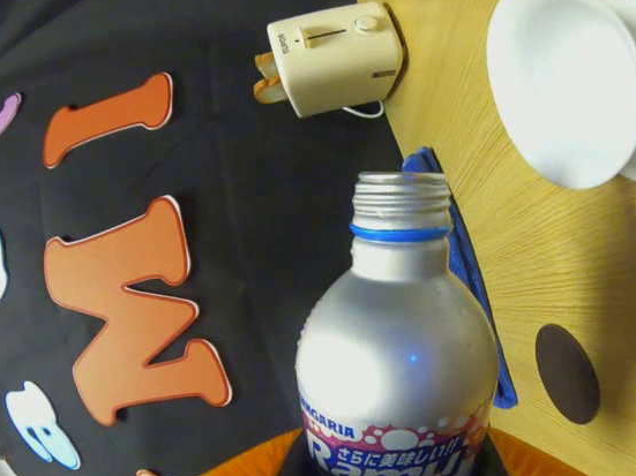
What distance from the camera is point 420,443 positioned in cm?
7.9

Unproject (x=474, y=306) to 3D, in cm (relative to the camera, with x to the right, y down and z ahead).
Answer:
(4.4, 2.1, 9.4)

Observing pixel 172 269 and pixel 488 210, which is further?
pixel 172 269

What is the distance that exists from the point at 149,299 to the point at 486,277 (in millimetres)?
500

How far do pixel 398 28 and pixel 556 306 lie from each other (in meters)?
0.405

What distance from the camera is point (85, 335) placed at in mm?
559

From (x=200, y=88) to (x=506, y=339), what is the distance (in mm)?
614

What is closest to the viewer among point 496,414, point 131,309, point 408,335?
point 408,335

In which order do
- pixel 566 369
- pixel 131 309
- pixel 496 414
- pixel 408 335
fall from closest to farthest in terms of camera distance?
pixel 408 335 < pixel 566 369 < pixel 496 414 < pixel 131 309

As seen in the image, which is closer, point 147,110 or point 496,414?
point 496,414

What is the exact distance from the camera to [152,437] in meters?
0.531

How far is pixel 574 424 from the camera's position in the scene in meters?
0.221

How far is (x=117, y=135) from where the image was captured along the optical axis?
0.570m

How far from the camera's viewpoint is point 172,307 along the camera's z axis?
549mm

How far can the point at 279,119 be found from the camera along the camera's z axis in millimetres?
574

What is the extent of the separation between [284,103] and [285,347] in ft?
1.443

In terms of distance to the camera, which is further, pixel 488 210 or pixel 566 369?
pixel 488 210

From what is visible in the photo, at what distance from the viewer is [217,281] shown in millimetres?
561

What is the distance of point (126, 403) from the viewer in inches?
21.29

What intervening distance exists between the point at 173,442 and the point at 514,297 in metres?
0.606

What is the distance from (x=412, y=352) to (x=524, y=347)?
0.308m

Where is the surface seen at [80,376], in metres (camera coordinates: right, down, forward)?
(-0.473, 0.270, 0.555)

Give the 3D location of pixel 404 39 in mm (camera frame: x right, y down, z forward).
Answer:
(92, -284, 390)
